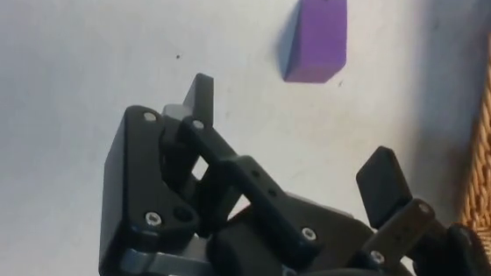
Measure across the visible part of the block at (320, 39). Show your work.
Actual span ≈ 3.3 cm
Endpoints: (293, 37), (347, 42)
Span in the image = sqrt((347 - 293)^2 + (42 - 37)^2) = 54 px
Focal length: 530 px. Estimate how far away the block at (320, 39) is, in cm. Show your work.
Distance from the camera = focal length * actual span / span in the image = 530 * 3.3 / 54 = 32.4 cm
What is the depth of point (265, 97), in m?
0.377
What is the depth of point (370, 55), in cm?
36.2
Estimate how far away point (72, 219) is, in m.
0.442
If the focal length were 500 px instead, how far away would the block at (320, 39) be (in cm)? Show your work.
Distance from the camera = focal length * actual span / span in the image = 500 * 3.3 / 54 = 30.6 cm
